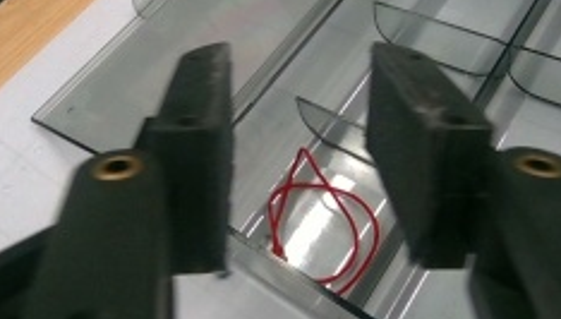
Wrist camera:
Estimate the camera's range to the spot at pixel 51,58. 289 mm
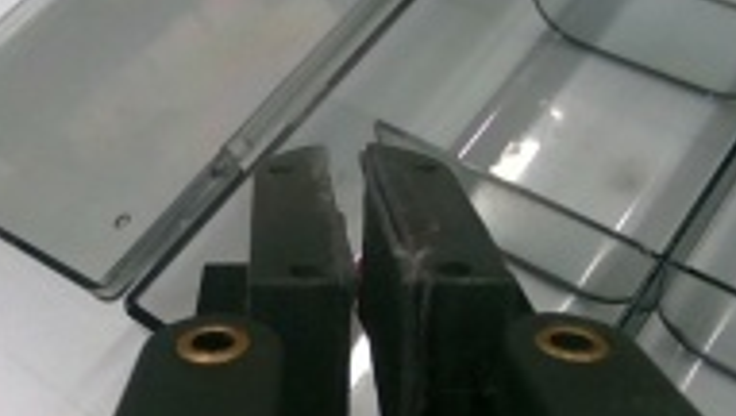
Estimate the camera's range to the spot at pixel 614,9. 191 mm
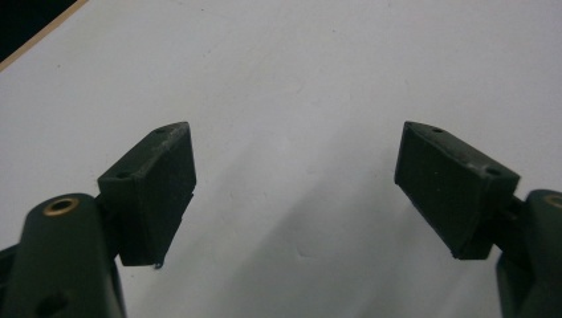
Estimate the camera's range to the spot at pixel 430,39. 161 mm
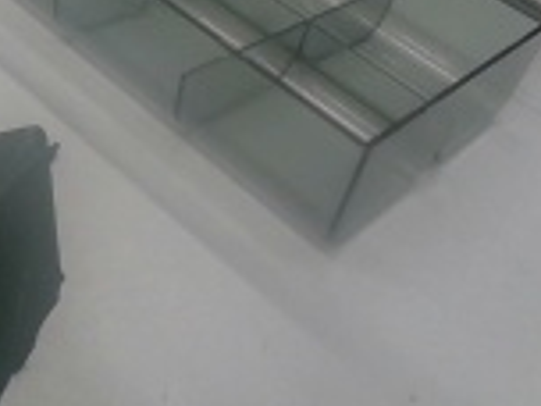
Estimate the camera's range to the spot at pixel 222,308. 205 mm
